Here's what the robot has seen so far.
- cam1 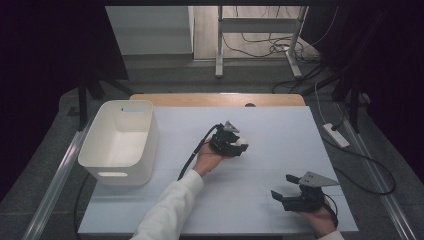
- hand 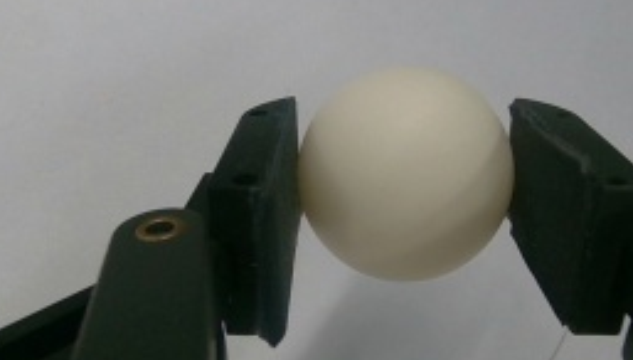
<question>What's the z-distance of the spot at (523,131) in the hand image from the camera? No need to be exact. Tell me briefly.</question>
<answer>It's roughly 0.10m from the lens.</answer>
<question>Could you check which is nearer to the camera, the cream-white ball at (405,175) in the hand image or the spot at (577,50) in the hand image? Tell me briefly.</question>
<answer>Should be the cream-white ball at (405,175) in the hand image.</answer>
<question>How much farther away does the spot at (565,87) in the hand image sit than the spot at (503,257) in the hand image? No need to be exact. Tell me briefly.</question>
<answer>Depth difference is 0.04m.</answer>
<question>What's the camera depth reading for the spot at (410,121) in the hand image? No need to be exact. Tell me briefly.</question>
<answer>Around 0.09m.</answer>
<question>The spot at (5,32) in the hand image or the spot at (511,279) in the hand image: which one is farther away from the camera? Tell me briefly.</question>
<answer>The farther one is the spot at (5,32) in the hand image.</answer>
